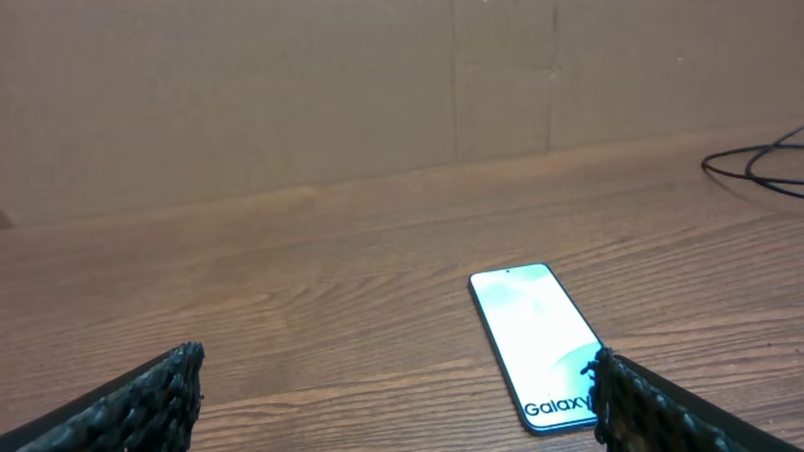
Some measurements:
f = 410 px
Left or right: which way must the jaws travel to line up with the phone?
right

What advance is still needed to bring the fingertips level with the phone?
16.6 centimetres

